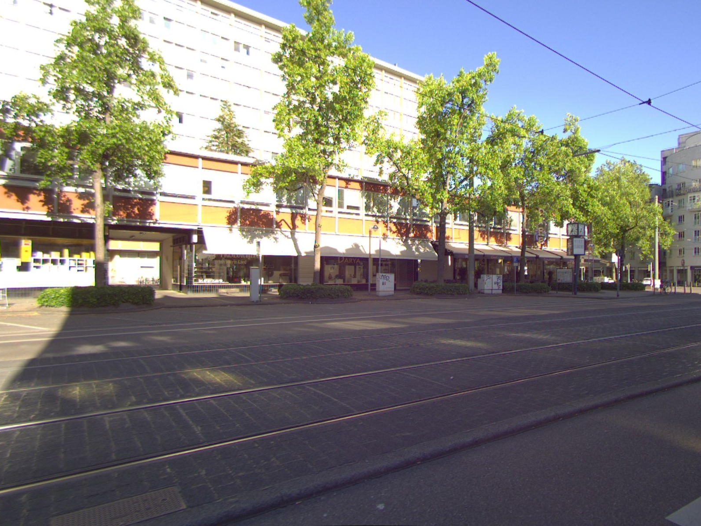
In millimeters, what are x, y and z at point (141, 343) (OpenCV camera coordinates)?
(-4325, 1607, 9169)

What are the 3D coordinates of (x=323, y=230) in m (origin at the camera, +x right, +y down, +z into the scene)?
(-1.81, -2.16, 29.69)

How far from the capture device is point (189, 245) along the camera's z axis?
2685 cm

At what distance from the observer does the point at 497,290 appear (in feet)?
106

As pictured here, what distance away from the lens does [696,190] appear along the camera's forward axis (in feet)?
229

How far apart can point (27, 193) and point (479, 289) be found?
90.9 ft

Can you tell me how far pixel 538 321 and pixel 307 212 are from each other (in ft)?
63.7

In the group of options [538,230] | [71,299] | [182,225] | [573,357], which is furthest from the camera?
[538,230]

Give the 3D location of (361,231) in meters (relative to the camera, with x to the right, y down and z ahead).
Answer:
(0.83, -2.16, 31.20)

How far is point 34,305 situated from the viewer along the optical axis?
675 inches

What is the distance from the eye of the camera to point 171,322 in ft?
44.2

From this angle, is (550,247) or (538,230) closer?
(550,247)

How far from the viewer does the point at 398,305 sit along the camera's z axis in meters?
20.9

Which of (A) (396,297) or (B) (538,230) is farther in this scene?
(B) (538,230)

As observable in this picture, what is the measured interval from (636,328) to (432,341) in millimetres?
6119

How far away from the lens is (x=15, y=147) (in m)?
20.7

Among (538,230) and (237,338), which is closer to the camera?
(237,338)

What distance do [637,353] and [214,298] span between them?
1872 cm

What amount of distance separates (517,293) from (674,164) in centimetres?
6447

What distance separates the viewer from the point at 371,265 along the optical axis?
34.9 meters

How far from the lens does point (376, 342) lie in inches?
333

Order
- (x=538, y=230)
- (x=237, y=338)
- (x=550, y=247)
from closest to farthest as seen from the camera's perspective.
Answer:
(x=237, y=338), (x=550, y=247), (x=538, y=230)

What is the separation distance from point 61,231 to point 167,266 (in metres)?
8.98
